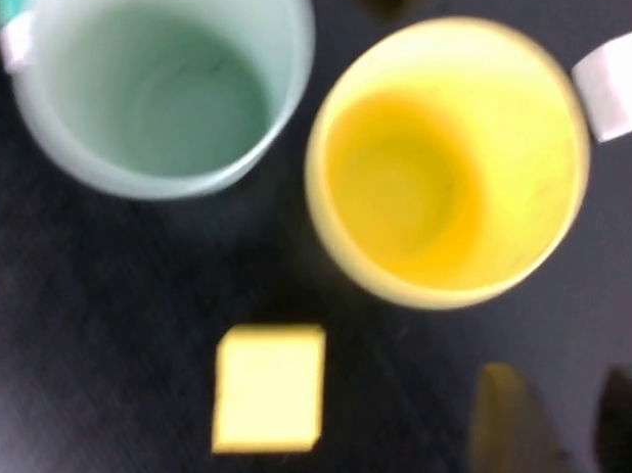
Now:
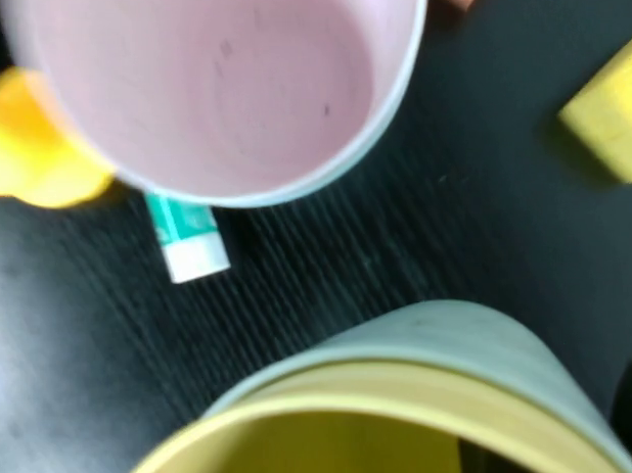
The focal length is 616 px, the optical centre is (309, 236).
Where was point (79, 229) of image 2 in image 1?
out of view
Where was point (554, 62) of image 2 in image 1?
out of view
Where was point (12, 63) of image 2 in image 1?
out of view
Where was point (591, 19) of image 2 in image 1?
out of view
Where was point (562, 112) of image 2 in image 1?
out of view
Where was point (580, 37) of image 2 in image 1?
out of view
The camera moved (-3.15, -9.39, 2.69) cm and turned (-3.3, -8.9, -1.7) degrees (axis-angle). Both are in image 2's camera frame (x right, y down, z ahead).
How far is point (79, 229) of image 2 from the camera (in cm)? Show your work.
Match in image 1: out of view, so can't triangulate
Estimated depth ≈ 24.4 cm
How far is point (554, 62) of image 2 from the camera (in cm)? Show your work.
Match in image 1: out of view, so can't triangulate
Estimated depth ≈ 22.5 cm
